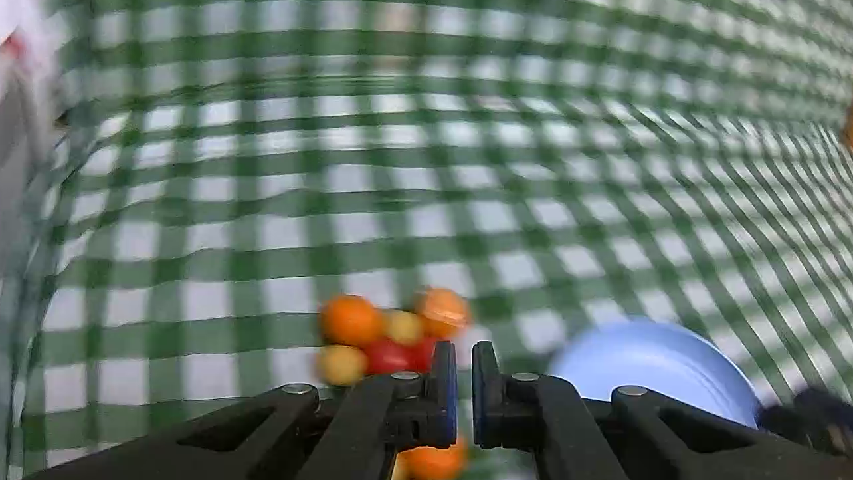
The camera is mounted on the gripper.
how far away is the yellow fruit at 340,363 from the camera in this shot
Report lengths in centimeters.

Maybe 30.6 cm.

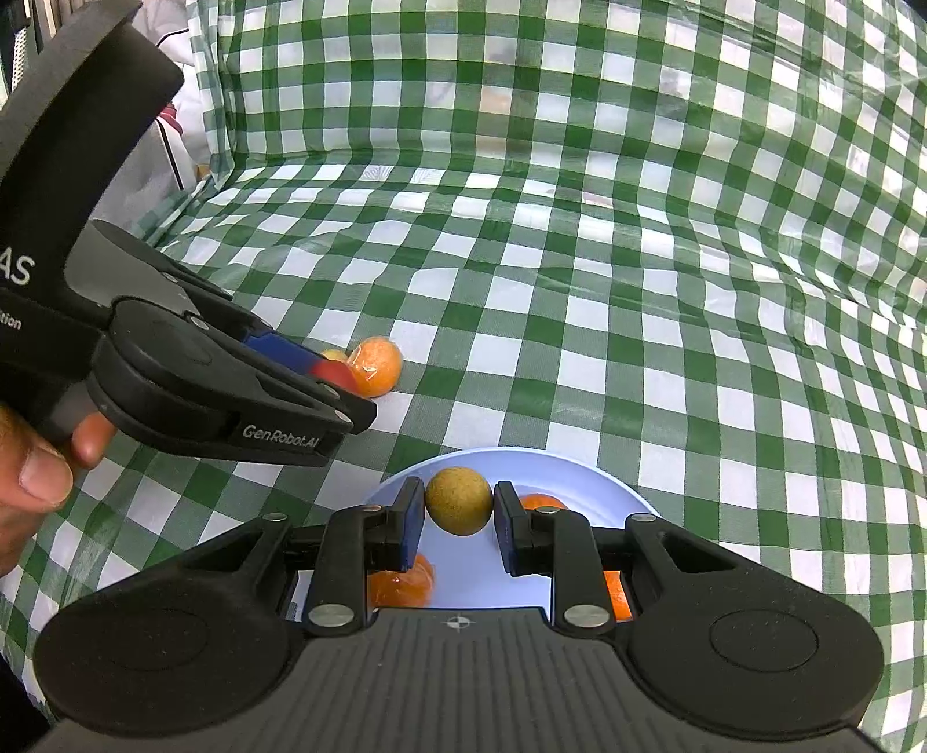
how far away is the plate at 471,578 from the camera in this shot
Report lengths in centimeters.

Maybe 20.7 cm.

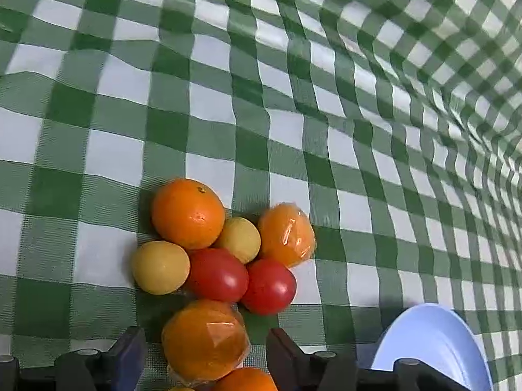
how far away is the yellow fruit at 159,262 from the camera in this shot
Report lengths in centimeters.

Maybe 18.6 cm.

